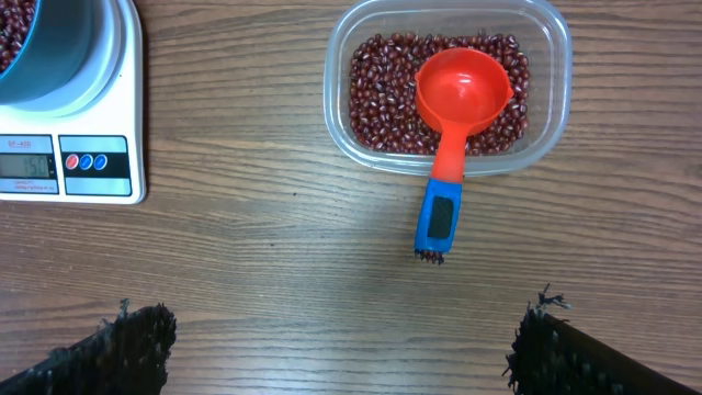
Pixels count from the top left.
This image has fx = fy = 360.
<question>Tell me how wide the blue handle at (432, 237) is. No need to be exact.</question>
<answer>22 mm</answer>
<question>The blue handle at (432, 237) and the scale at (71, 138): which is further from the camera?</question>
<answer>the scale</answer>
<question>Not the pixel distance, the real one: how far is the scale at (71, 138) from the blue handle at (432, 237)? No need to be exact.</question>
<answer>327 mm</answer>
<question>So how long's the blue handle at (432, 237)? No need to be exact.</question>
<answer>43 mm</answer>
